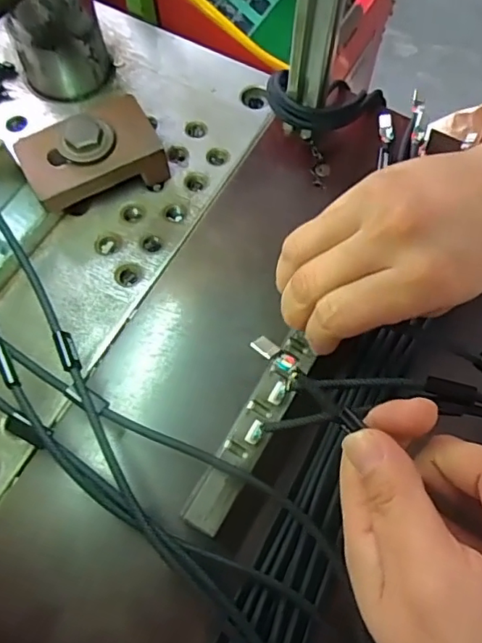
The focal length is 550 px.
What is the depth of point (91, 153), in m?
0.295
